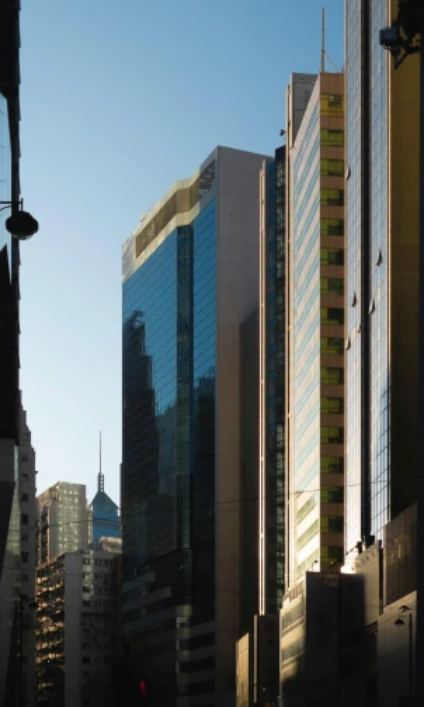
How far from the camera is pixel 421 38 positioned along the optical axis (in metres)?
35.4

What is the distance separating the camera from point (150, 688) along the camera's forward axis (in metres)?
43.1

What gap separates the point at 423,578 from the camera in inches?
1255

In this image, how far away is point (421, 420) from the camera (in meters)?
33.6

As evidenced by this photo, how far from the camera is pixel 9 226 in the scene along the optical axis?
145 feet

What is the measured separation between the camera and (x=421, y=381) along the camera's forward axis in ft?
110
